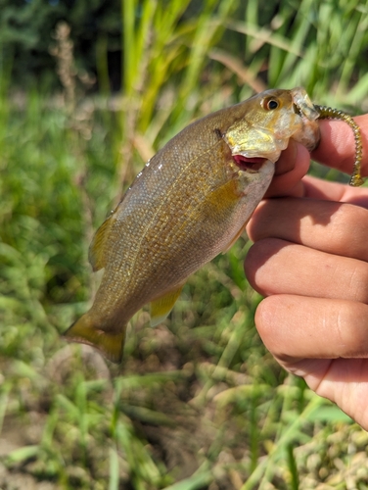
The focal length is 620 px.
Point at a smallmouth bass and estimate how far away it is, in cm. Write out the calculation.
Pixel: (188, 208)
Edge pixels: (70, 340), (294, 90)
Span in pixels = sqrt((294 - 70)^2 + (340 - 90)^2) = 336 px
True span: about 11.4 cm
Depth = focal length * true span / span in pixels = 620 * 11.4 / 336 = 21.0 cm
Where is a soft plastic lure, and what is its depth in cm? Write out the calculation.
Pixel: (357, 137)
Edge pixels: (330, 107), (363, 181)
Span in pixels = sqrt((363 - 330)^2 + (181 - 107)^2) = 81 px
True span: about 2.7 cm
Depth = focal length * true span / span in pixels = 620 * 2.7 / 81 = 20.7 cm
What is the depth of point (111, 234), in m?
0.223
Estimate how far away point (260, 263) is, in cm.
22.3
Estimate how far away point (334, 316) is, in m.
0.200
